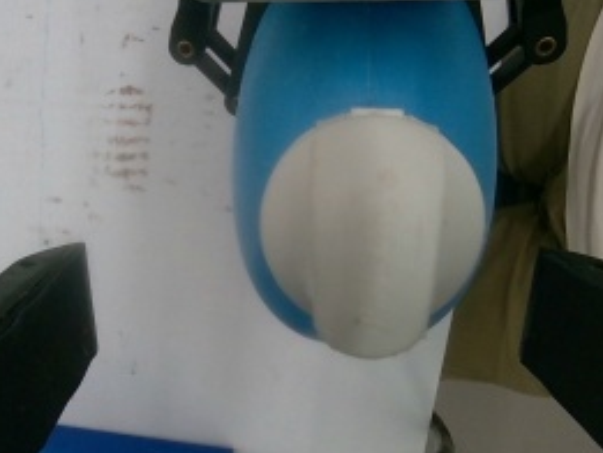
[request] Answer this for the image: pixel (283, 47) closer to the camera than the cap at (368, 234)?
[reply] No
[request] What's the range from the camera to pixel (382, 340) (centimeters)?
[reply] About 8.0 cm from the camera.
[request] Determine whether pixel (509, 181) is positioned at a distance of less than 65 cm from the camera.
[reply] Yes
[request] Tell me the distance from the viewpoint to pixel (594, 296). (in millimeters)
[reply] Around 82 mm.
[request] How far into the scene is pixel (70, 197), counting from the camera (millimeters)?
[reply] The depth is 346 mm.
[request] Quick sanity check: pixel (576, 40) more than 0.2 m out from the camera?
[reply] Yes
